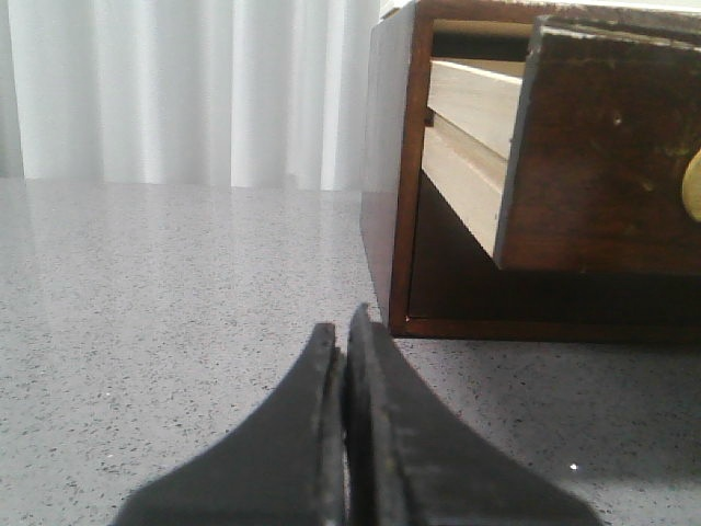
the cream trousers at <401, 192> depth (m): No cream trousers visible.
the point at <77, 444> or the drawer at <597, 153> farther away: point at <77, 444>
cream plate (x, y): No cream plate in view.
